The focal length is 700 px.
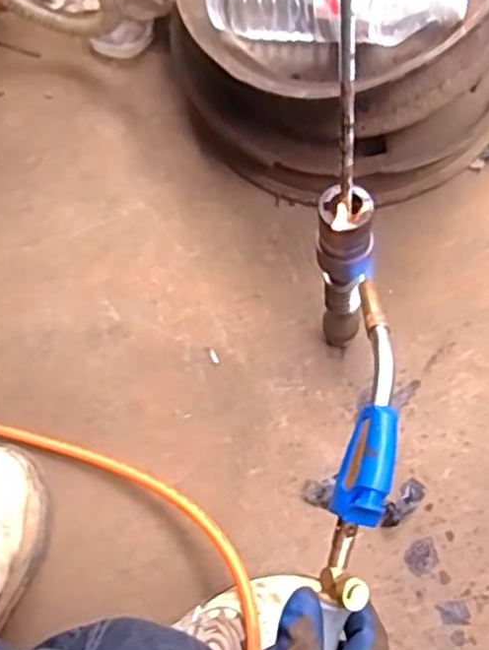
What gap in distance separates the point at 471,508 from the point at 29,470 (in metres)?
0.407

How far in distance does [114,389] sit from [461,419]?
1.113 feet

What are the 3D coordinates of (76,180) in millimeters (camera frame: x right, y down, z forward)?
(-176, -152, 783)

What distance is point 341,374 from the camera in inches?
26.66

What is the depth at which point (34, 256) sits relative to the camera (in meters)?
0.759

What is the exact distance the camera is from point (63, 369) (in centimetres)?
71.4

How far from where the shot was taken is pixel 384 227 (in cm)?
72.6

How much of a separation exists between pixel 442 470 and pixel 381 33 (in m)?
0.398

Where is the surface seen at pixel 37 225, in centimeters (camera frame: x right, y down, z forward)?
(-21.2, -10.2, 77.0)

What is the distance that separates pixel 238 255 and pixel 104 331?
0.512 ft

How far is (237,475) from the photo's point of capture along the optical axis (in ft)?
2.161

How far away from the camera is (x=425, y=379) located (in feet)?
2.198

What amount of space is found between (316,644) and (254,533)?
0.267 metres

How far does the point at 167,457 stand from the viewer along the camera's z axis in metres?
0.671

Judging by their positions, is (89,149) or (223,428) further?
(89,149)

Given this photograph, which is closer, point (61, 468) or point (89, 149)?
point (61, 468)

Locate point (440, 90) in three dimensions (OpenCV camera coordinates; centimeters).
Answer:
(18.1, -21.3, 63.7)

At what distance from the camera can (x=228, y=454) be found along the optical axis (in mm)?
665

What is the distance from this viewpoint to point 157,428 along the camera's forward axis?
26.89 inches

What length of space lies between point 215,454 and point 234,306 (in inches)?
5.97
